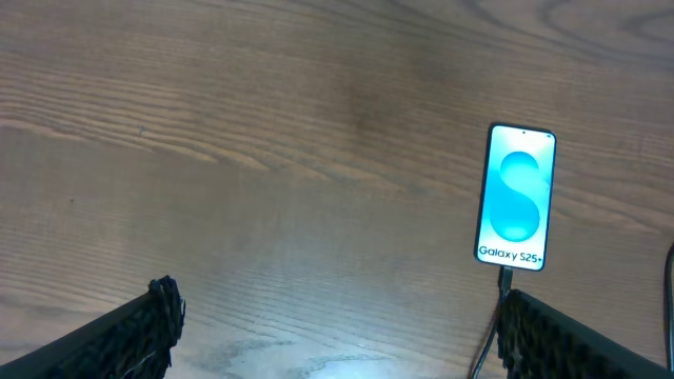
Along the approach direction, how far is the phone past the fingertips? around 11.0 in
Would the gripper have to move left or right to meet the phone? right
